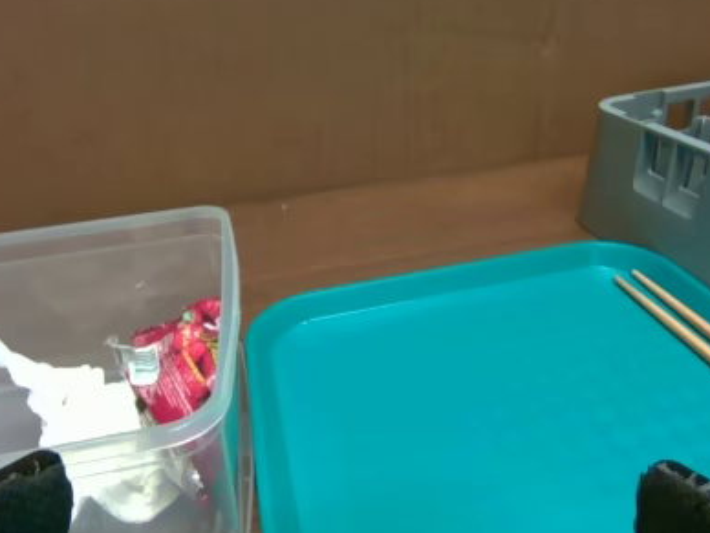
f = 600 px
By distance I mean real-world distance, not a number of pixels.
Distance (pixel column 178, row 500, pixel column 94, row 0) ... 45.4 cm
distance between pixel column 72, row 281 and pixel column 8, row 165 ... 29.5 cm
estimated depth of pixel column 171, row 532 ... 22.7 cm
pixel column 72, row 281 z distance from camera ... 34.2 cm
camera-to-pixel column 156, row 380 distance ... 29.7 cm
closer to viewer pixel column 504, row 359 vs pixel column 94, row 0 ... Pixel column 504, row 359
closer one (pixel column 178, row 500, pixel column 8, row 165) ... Pixel column 178, row 500
